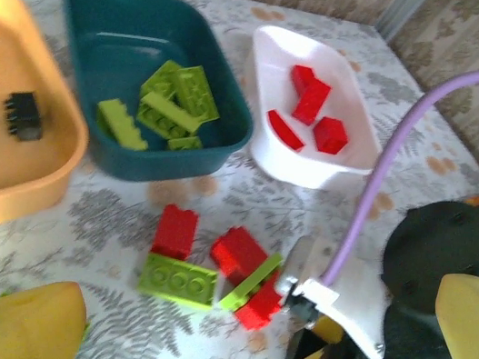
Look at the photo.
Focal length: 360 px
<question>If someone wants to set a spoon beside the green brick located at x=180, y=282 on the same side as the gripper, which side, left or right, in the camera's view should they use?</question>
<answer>right</answer>
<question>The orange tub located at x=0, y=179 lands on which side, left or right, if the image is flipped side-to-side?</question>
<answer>right</answer>
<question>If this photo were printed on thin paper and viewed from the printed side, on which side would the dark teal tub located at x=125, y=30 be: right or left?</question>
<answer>left</answer>
